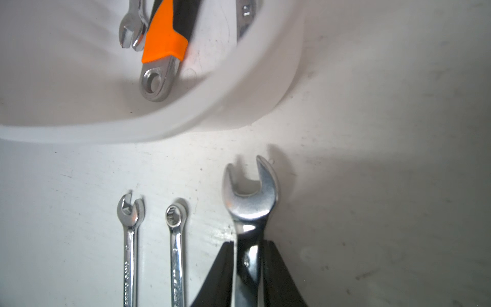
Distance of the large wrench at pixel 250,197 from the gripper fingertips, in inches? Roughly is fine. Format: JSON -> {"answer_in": 1}
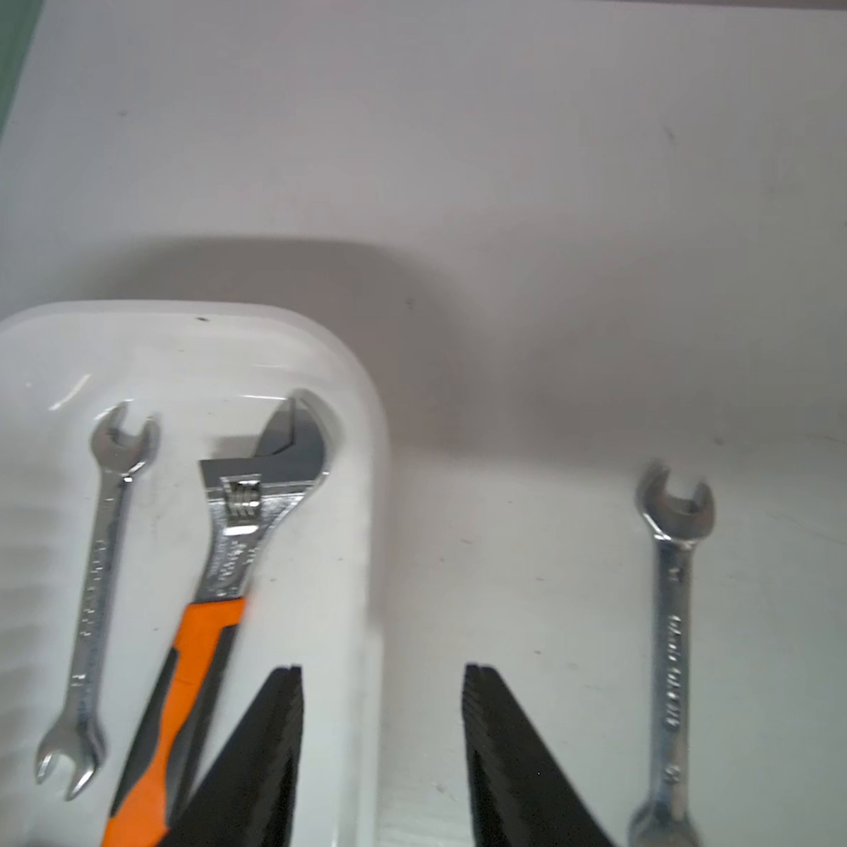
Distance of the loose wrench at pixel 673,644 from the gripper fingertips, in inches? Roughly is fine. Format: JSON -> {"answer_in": 6}
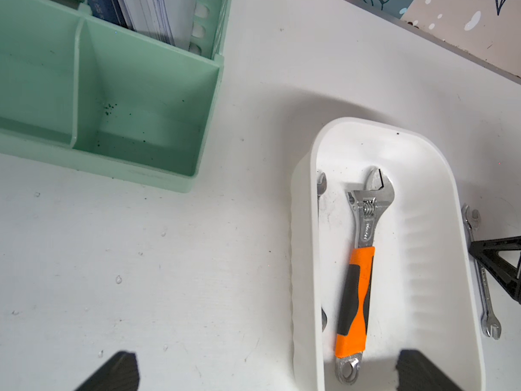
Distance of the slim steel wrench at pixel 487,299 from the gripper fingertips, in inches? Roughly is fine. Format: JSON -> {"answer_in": 15}
